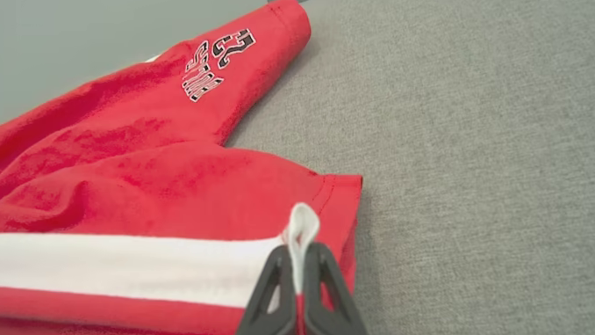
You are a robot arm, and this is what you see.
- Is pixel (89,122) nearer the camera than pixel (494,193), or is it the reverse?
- pixel (494,193)
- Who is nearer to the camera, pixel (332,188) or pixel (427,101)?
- pixel (332,188)
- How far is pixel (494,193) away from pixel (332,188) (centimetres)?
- 6.7cm
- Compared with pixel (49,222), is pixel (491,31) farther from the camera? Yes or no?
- yes
